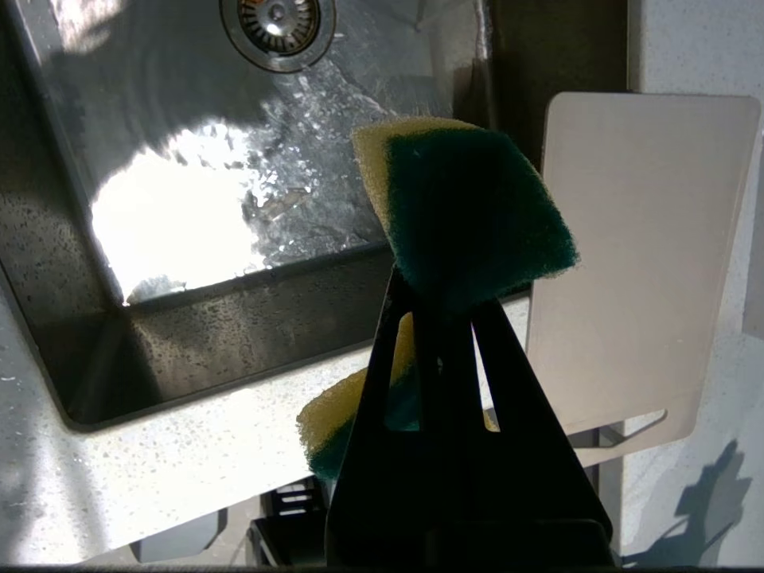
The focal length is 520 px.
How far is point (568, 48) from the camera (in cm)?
49.5
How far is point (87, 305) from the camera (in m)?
0.47
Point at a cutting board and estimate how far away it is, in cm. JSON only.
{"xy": [647, 153], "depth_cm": 45.3}
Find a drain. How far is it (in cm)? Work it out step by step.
Position in the image: (279, 30)
Edges: (228, 36), (332, 36)
Span in pixels = 332 - 228 = 104 px
Real span ≈ 10.6 cm
Distance = focal length × real span / span in pixels = 520 × 10.6 / 104 = 53.0 cm
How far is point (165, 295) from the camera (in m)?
0.55
